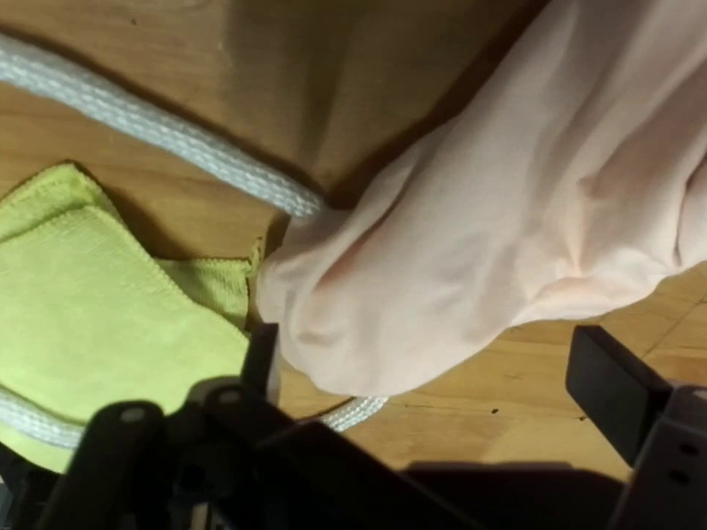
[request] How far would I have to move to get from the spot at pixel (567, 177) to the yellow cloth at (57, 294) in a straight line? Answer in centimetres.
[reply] 20.9 cm.
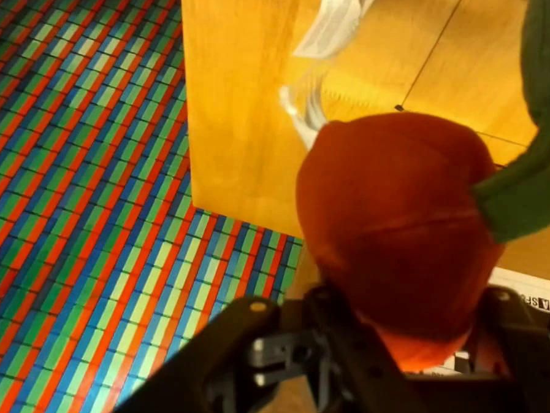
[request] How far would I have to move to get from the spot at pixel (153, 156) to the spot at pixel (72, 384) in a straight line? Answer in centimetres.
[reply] 39.0 cm.
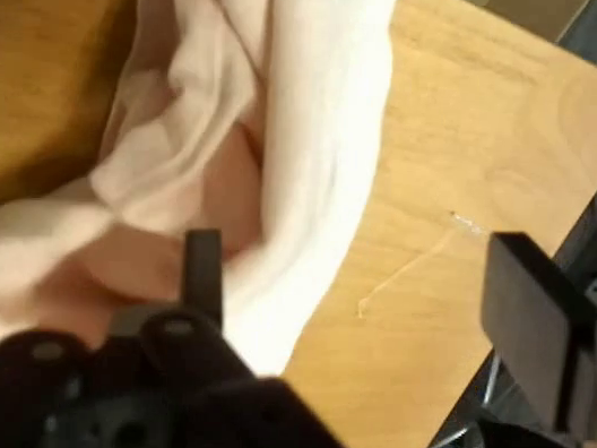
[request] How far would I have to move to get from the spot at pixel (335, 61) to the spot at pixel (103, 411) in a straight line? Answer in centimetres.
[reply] 13.7 cm.
